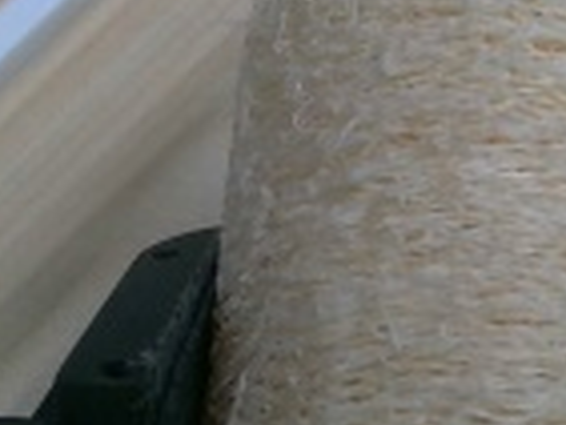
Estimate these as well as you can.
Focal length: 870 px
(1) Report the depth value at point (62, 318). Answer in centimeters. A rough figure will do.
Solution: Approximately 13cm.
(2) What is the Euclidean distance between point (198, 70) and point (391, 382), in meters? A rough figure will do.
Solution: Close to 0.10m.
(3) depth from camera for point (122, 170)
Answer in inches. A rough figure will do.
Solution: Its depth is about 6in.
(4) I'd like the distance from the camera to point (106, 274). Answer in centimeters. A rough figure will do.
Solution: Its depth is about 13cm.
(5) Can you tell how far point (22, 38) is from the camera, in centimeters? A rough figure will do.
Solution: I'd say 15cm.
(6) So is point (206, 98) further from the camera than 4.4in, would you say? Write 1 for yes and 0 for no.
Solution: 1
